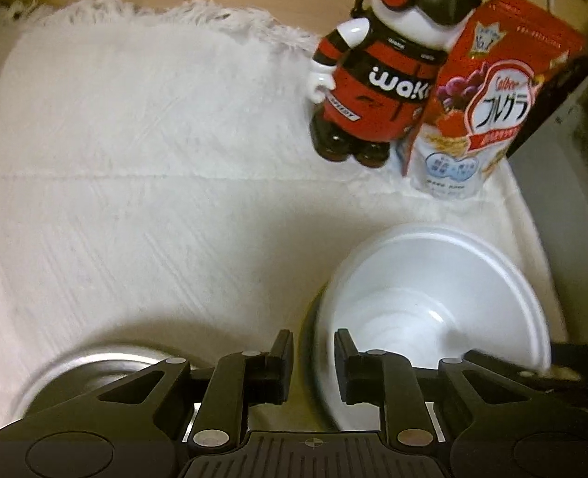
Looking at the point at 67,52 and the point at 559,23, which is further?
the point at 67,52

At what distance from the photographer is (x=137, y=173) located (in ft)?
0.941

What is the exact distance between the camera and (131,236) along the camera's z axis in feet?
0.863

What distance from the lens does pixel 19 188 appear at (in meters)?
0.244

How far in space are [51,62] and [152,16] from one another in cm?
11.2

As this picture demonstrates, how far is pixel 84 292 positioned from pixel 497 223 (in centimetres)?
44.0

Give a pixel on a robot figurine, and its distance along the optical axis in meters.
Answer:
(386, 73), 0.252 meters

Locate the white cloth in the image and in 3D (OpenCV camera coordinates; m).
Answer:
(127, 180), at (-0.149, -0.053, 0.281)

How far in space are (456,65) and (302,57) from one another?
177mm

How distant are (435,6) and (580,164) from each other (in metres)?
0.271

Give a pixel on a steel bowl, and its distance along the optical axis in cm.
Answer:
(94,365), 16.5 cm

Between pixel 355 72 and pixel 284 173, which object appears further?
pixel 284 173

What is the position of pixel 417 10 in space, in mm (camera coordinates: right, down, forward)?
(86, -167, 200)

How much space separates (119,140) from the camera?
281 millimetres

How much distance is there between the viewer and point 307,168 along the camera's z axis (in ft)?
1.120

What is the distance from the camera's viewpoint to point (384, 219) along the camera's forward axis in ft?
1.108

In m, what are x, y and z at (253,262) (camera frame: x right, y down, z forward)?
(-0.033, 0.019, 0.282)

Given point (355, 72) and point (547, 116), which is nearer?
point (355, 72)

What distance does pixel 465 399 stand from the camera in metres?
0.067

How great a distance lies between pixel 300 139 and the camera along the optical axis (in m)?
0.358
